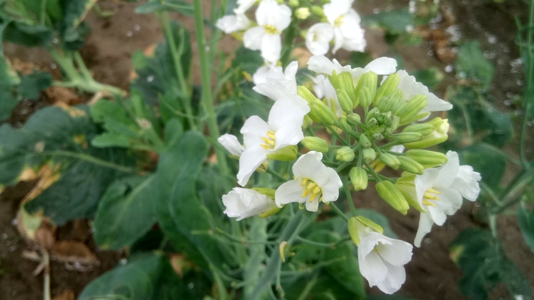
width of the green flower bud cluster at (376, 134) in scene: 3.7 centimetres
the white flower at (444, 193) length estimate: 2.1 centimetres
